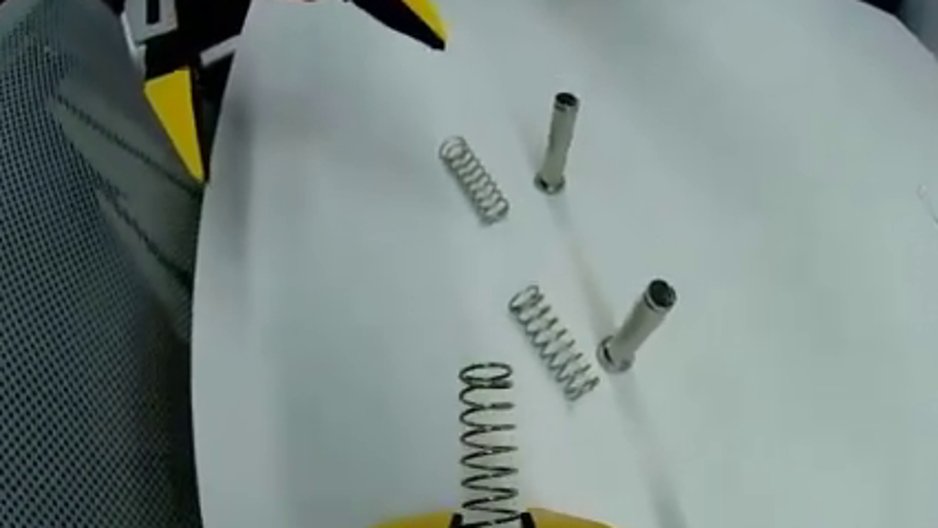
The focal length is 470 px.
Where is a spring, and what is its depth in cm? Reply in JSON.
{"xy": [548, 334], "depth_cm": 20.3}
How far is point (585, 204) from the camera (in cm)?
23.8
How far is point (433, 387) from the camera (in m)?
0.192
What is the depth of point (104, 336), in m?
0.178
